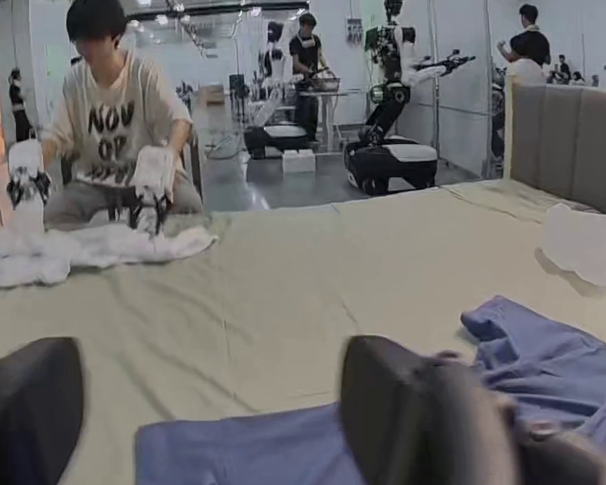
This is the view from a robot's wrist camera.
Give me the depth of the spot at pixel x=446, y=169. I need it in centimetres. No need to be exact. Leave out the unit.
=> 349
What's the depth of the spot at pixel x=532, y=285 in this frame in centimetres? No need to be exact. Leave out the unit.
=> 71
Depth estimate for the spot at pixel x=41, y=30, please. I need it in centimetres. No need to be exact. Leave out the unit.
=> 506
